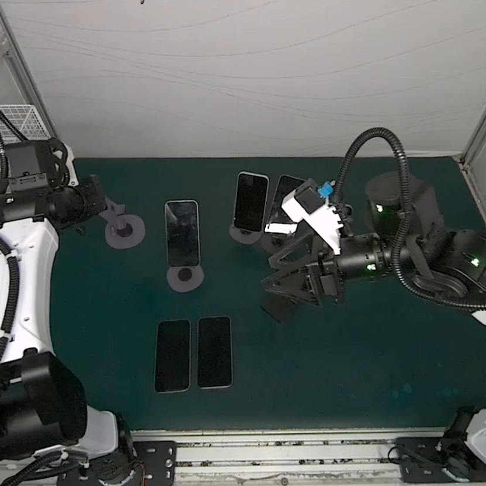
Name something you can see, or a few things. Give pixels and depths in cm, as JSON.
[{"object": "phone on far-left stand", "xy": [182, 224], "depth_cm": 93.5}, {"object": "black folding phone stand", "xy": [282, 308], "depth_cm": 93.4}]
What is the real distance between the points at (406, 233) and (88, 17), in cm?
83.4
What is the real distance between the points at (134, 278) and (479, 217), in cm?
90.1
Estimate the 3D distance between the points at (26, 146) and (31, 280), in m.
0.21
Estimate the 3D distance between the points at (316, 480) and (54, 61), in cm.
104.0
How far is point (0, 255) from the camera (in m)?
0.49
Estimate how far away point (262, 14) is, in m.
0.94
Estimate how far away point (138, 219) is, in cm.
93.4
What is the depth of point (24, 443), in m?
0.43
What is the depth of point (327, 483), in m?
0.74
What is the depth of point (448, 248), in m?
0.48
